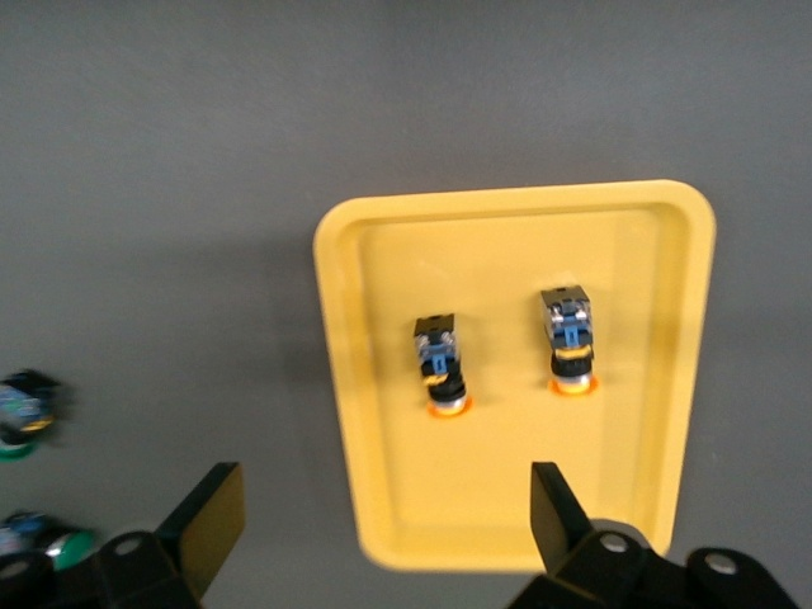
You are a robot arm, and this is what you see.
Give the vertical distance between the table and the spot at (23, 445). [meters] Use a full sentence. Relative to the table, the height of the spot at (23, 445) is 0.021 meters.
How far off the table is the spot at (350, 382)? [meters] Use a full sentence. Relative to the table, the height of the spot at (350, 382) is 0.026 meters.
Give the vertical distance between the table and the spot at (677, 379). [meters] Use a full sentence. Relative to the table, the height of the spot at (677, 379) is 0.027 meters.
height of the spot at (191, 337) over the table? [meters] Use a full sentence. Measured up from the table, the spot at (191, 337) is at 0.000 meters.
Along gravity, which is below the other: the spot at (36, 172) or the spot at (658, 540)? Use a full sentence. The one that's lower is the spot at (36, 172).
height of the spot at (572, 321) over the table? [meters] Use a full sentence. The spot at (572, 321) is 0.038 meters above the table.
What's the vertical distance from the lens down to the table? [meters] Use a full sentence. The lens's height over the table is 0.360 meters.
